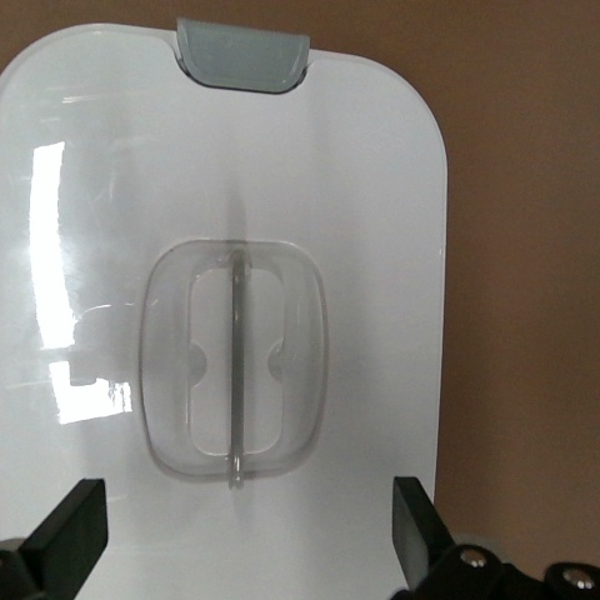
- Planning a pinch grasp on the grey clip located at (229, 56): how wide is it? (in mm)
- 28 mm
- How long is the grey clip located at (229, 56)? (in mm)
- 61 mm
